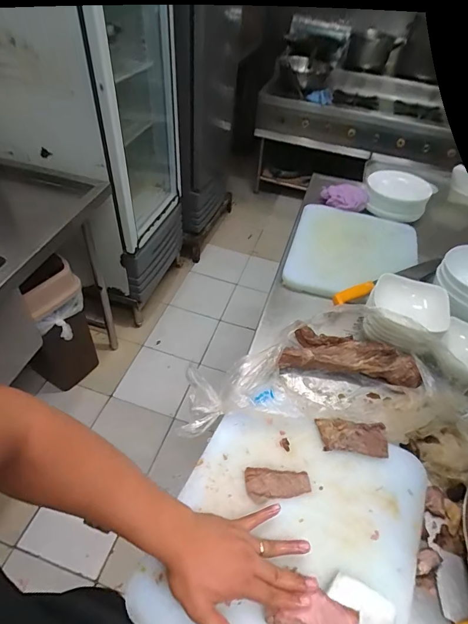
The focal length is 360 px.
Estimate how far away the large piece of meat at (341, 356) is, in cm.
74.8
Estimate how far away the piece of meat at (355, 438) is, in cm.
62.8
